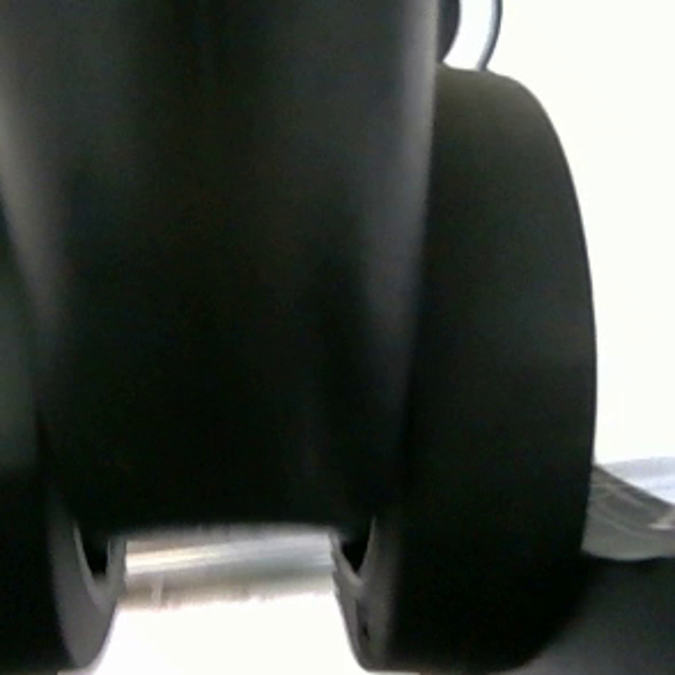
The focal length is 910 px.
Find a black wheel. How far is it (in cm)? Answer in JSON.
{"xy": [460, 579], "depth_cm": 7.3}
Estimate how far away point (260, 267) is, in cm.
6.2
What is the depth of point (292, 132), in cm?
5.8
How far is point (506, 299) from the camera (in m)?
0.072
